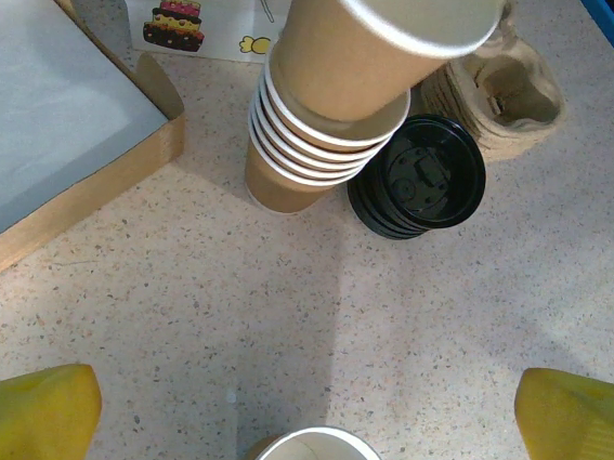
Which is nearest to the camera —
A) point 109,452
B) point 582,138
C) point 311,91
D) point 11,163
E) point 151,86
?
point 311,91

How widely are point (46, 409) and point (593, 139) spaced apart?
0.60 metres

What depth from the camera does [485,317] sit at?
38.0 cm

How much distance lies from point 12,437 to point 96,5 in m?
0.41

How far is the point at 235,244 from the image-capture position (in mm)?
338

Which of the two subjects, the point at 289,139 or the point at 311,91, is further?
the point at 289,139

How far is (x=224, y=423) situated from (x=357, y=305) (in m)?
0.14

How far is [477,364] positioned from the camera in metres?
0.36

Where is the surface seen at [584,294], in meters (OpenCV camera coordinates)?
(0.278, 0.065, 0.422)

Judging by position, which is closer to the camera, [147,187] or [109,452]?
[109,452]

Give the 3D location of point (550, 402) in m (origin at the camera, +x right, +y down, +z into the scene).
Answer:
(0.048, 0.034, 0.082)

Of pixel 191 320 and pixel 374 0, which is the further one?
pixel 191 320

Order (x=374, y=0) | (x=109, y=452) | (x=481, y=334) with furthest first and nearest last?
1. (x=481, y=334)
2. (x=109, y=452)
3. (x=374, y=0)

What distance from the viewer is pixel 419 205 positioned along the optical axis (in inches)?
13.27

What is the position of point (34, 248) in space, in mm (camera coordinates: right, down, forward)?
(-190, 13, 288)

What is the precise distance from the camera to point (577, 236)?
44.7 centimetres

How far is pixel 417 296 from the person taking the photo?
369 millimetres

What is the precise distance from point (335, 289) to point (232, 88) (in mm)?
205

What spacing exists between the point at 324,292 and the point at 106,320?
0.16 metres

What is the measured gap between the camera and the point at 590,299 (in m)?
0.42

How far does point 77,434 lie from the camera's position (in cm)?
8.6

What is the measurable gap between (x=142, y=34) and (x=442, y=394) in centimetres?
39.1

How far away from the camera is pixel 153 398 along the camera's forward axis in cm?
28.3
